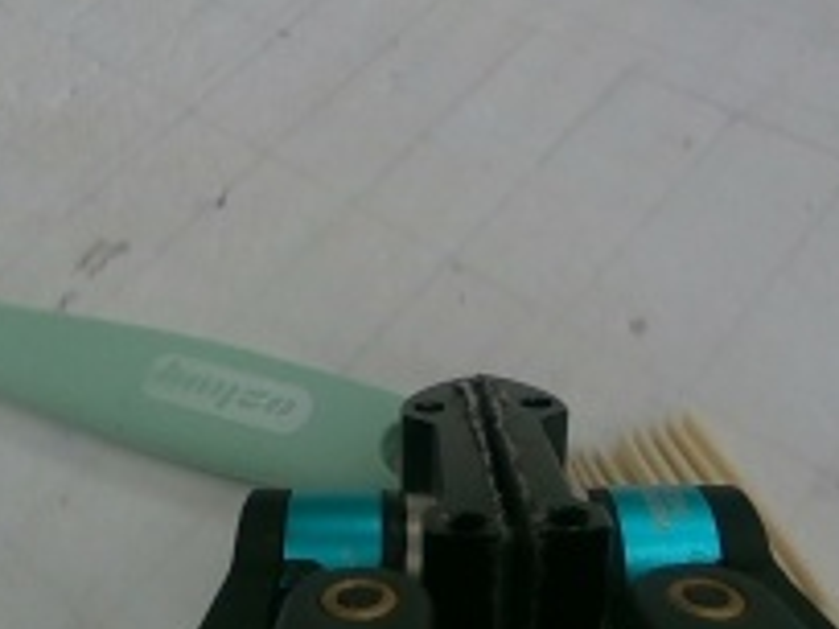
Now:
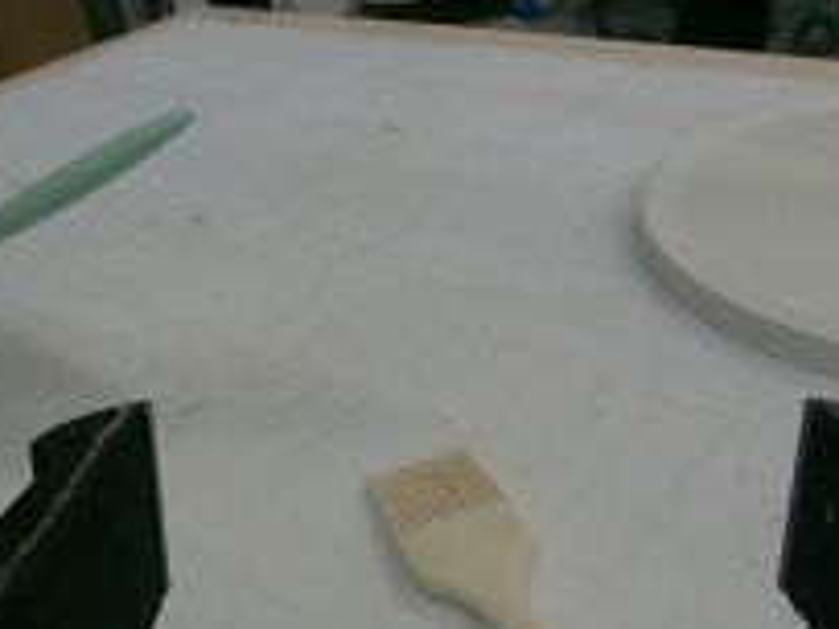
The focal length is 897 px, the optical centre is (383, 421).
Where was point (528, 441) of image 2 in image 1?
[829, 396]
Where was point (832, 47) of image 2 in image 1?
out of view
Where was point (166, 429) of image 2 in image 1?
[56, 303]
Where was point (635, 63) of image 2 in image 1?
out of view
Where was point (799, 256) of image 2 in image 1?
out of view
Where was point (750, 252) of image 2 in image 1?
out of view
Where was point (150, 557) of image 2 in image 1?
on the gripper
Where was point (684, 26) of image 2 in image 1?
out of view
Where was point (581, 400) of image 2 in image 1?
out of view
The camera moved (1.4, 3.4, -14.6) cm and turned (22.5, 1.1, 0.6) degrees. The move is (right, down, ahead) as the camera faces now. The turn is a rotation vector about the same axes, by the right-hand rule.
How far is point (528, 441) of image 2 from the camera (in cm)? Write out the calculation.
In image 1: (829, 396)
Lens distortion: small
Corrected for the turn = (829, 396) rotated by (-22.5, -1.1, -0.6) degrees = (839, 757)
Disparity in y = 757 - 441 = 316 px
Pixels from centre = 757 - 421 = 336 px
Depth = (focal length * move down - pixels from centre * move ahead) / disparity = (897 * 3.4 - 336 * (-14.6)) / 316 = (3049.8 - (-4905.6)) / 316 = 7955.4 / 316 = 25.2 cm
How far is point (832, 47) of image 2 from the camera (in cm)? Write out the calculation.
In image 1: out of view, so can't triangulate
Depth ≈ 160.8 cm
